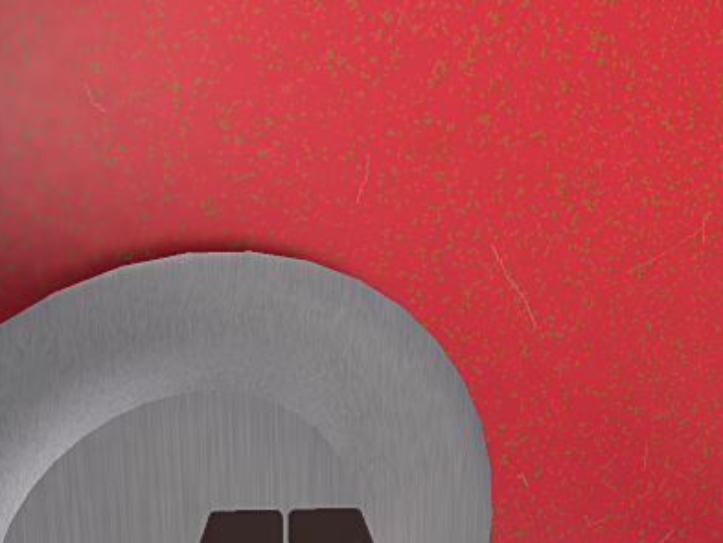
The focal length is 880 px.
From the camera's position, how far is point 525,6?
23.7 cm

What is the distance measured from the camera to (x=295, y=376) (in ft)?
0.722

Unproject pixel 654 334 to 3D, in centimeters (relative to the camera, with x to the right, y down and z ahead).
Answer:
(9.2, 2.0, 28.9)

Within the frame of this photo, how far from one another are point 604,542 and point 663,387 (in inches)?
2.16

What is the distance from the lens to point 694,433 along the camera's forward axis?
12.20 inches

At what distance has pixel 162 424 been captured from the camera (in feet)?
0.688

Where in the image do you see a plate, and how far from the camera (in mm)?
(124, 468), 208 mm

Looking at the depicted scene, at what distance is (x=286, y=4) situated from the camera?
0.671 ft

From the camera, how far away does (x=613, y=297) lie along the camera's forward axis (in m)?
0.277

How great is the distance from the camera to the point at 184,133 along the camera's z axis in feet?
0.656

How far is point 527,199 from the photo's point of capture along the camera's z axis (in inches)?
9.94

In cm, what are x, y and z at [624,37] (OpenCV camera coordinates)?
(7.4, -6.7, 25.6)
